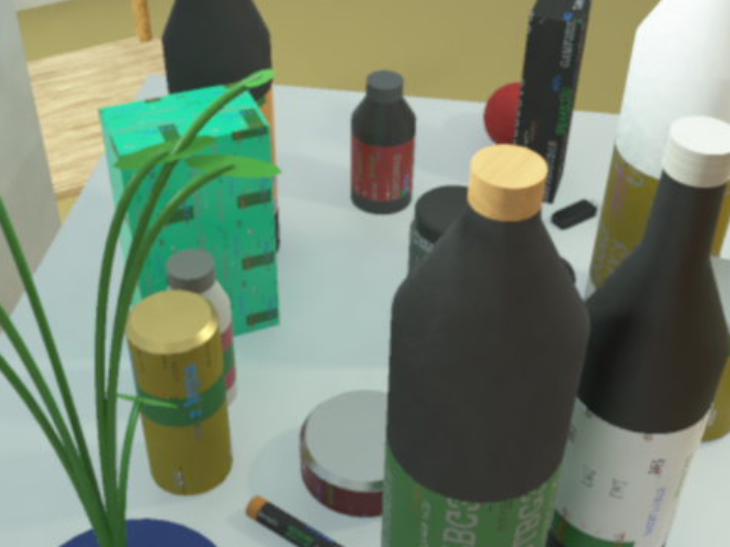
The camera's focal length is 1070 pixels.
Query: Are the camera and the bottle seen at 477,424 separated by more than 100 cm?
Result: no
Query: Depth estimate for the can seen at 183,380, please.
Result: roughly 61.1 cm
Query: The surface at 201,479 is it farther from camera than the plug seen at 575,214?
Result: no
Query: Checking: how far is the surface at 672,384 from my camera right now?
Result: roughly 50.5 cm
Query: What is the depth value of the box seen at 550,79?
Result: roughly 85.6 cm
